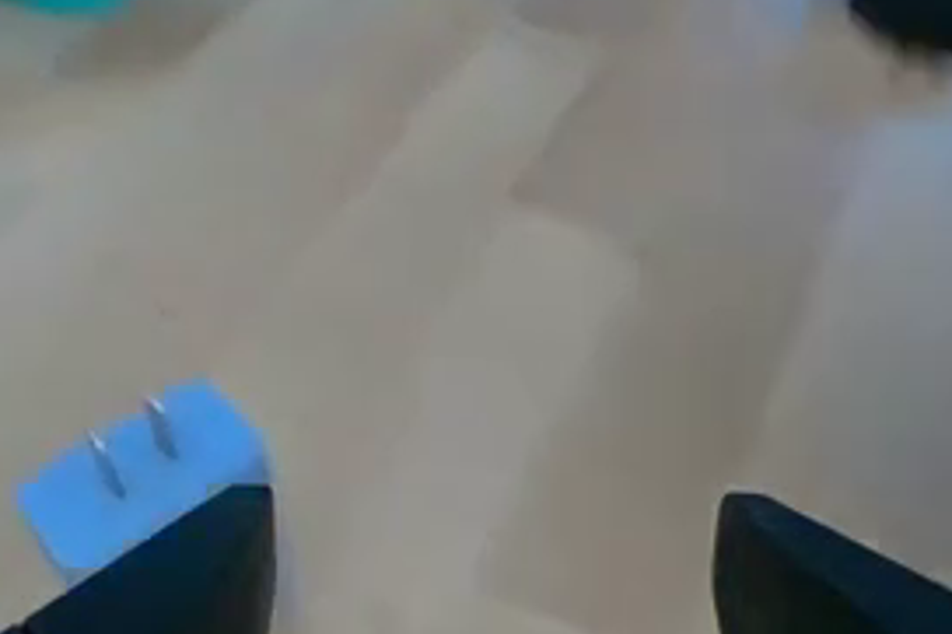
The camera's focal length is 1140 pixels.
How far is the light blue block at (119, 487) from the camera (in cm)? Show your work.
Physical span: about 4.6 cm
Endpoints: (36, 532), (246, 421)
Span in pixels = sqrt((246 - 36)^2 + (532 - 421)^2) = 238 px
Distance from the camera = focal length * physical span / span in pixels = 1140 * 4.6 / 238 = 22.0 cm
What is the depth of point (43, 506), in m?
0.220
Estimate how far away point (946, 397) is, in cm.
30.2
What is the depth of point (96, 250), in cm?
35.2
